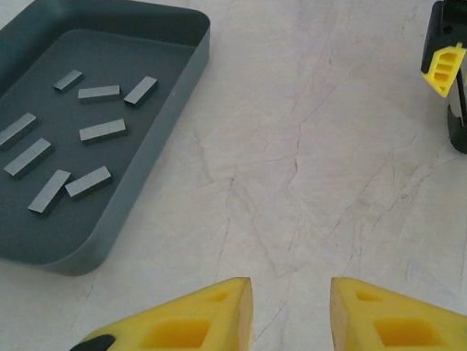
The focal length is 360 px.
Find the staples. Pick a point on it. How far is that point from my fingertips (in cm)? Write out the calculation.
Where the fingertips would meet: at (291, 297), depth ≈ 9.3 cm
Staples: at (102, 130), depth ≈ 30.7 cm
Ahead = object depth − fingertip depth = 30.7 − 9.3 = 21.4 cm
Right of the fingertips ≈ -16.0 cm
Down from the fingertips ≈ -6.0 cm
Total distance = √(ahead² + right² + down²) = √(21.4² + (-16.0)² + (-6.0)²) = 27.4 cm
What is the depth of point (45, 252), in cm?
25.3
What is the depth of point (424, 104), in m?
0.358
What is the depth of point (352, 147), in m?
0.322
